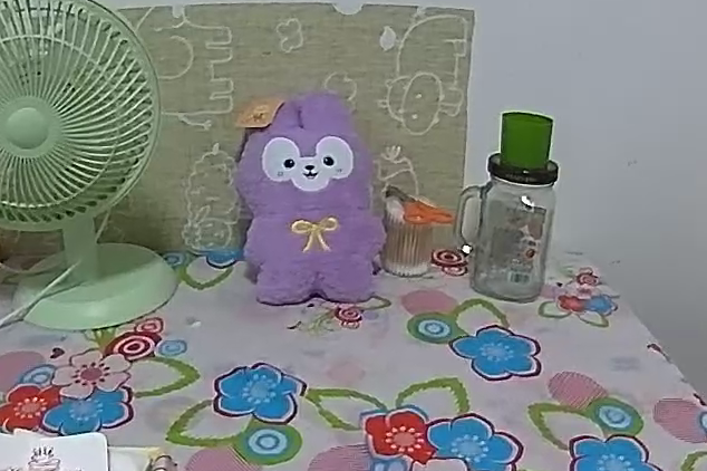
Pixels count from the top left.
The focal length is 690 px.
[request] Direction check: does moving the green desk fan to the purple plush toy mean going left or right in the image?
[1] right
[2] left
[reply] 1
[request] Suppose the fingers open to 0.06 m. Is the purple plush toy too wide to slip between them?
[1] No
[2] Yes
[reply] 2
